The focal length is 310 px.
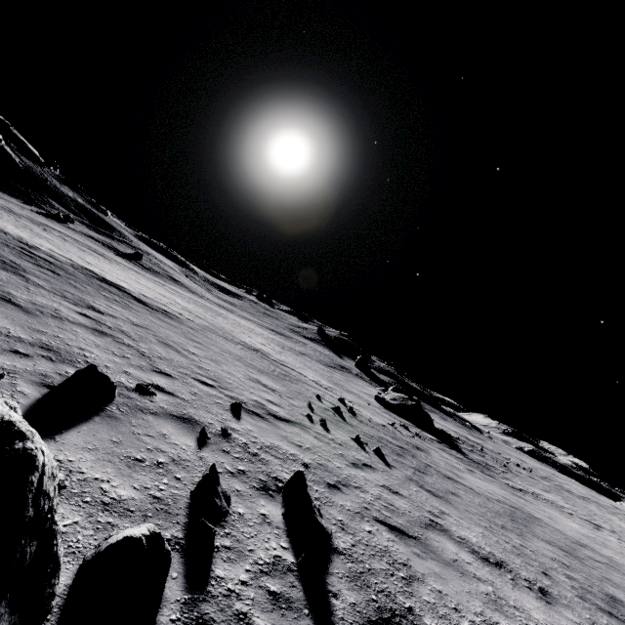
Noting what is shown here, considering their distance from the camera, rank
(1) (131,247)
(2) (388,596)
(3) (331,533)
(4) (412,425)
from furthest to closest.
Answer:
(1) (131,247), (4) (412,425), (3) (331,533), (2) (388,596)

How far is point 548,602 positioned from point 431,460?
27.6 ft

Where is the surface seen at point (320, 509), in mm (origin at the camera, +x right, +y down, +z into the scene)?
(133, 3141, 4988)

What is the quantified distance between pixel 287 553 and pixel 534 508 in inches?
736

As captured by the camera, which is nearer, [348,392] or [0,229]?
[0,229]

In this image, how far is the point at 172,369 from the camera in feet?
26.0

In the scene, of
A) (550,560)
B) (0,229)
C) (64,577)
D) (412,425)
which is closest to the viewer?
(64,577)

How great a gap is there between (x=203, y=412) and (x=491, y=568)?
6.44 metres

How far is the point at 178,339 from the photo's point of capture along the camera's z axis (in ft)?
38.3

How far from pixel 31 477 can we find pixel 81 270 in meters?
17.3

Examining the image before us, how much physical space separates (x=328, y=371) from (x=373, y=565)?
108 feet

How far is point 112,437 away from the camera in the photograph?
13.3ft

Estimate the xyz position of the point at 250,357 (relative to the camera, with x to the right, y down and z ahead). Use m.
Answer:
(-3.20, 2.34, 16.12)

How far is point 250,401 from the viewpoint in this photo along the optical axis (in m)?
8.70

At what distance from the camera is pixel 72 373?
5141 mm

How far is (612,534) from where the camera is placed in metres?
19.9

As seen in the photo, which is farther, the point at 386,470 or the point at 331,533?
the point at 386,470

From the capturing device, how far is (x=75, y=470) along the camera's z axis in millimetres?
3229

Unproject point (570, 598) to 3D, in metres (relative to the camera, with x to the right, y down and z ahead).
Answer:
(5.50, 6.08, 6.66)

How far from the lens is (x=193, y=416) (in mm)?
5922

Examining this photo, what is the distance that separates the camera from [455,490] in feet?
35.6

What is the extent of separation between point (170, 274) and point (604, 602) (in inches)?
2224

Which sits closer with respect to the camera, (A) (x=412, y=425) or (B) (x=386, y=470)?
(B) (x=386, y=470)
